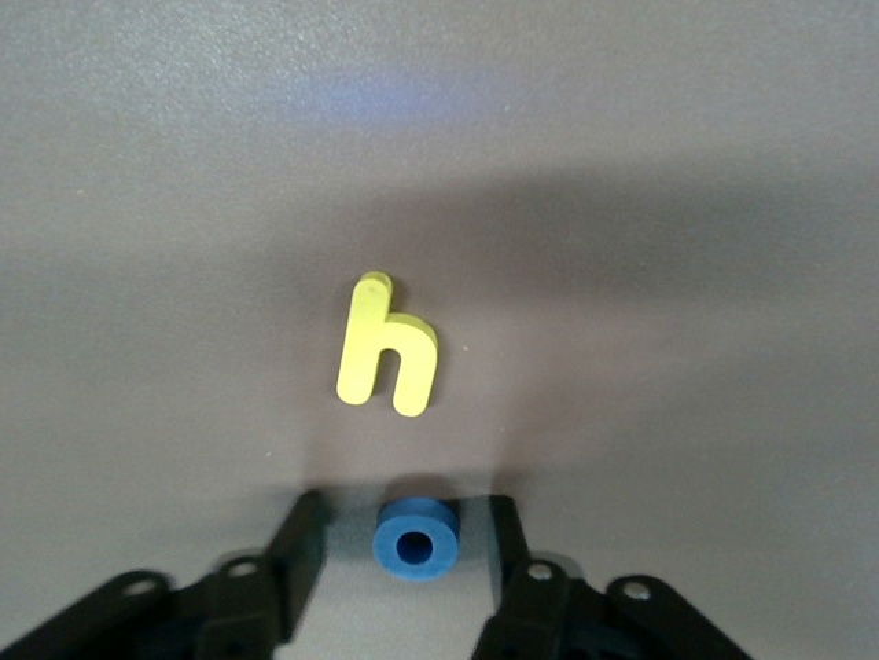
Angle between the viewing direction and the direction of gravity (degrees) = 20 deg
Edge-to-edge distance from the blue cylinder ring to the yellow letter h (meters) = 0.030 m
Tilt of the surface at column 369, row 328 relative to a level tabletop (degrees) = 1 deg
